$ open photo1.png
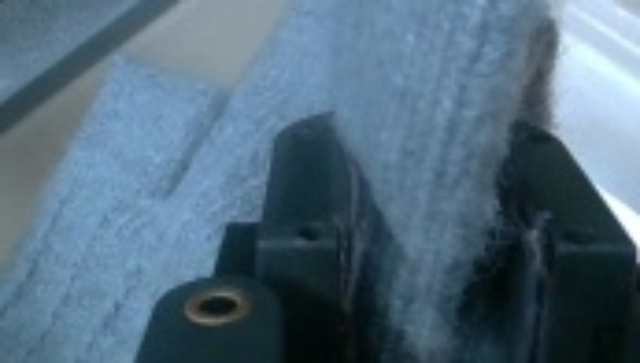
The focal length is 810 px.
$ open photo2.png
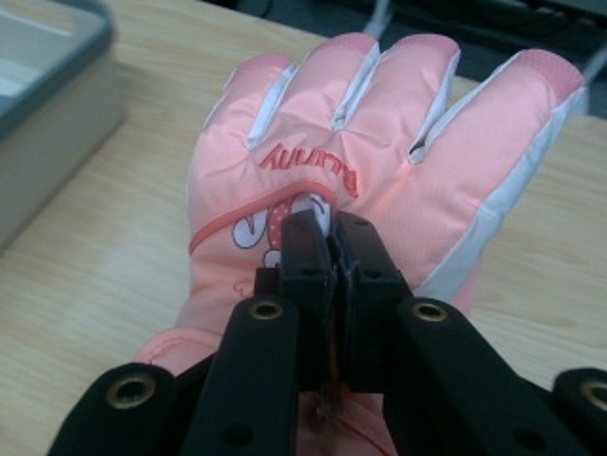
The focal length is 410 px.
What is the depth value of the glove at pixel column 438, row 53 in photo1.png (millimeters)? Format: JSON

{"result_mm": 94}

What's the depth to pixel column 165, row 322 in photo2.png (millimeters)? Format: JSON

{"result_mm": 258}

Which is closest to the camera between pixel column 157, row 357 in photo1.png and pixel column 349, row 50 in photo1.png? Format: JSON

{"result": "pixel column 157, row 357 in photo1.png"}

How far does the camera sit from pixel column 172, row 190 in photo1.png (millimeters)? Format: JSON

{"result_mm": 133}

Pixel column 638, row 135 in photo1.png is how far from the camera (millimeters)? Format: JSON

{"result_mm": 293}

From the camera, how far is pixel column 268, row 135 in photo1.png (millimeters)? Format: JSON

{"result_mm": 126}

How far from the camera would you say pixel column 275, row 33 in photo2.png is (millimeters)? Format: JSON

{"result_mm": 454}

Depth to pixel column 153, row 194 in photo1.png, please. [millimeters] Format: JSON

{"result_mm": 134}

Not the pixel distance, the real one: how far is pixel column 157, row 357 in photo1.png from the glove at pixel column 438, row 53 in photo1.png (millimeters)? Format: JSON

{"result_mm": 49}

